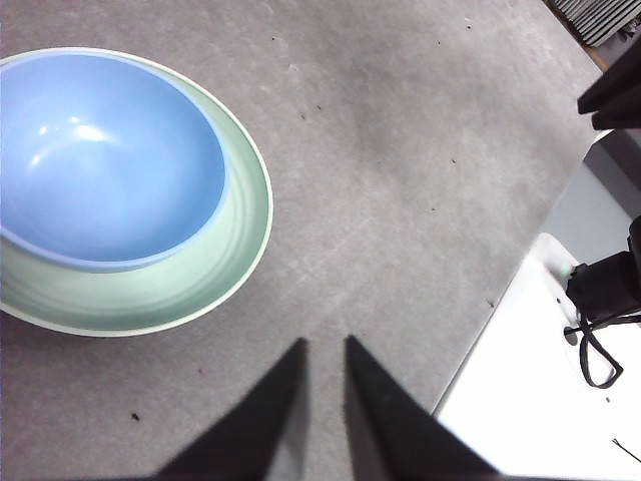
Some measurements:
**Compared with the spot at (564, 318), is the spot at (318, 152) closer to the camera? (Y/N)**
Y

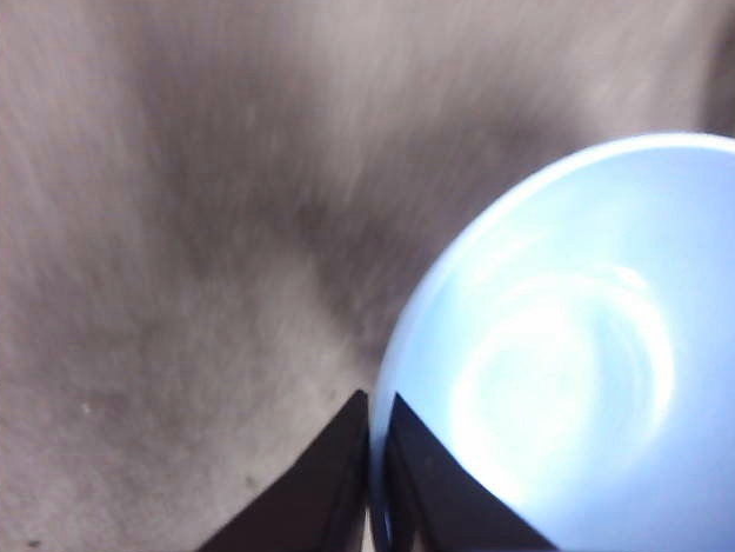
**Compared with the spot at (669, 450), is the spot at (702, 194) closer to the camera? (Y/N)**
Y

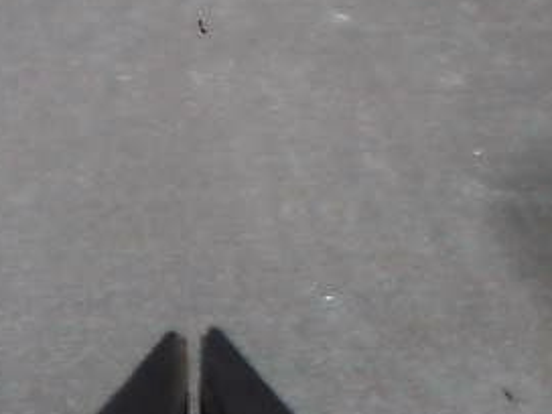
**Compared with the spot at (23, 321), is the spot at (544, 185) closer to the camera? (Y/N)**
N

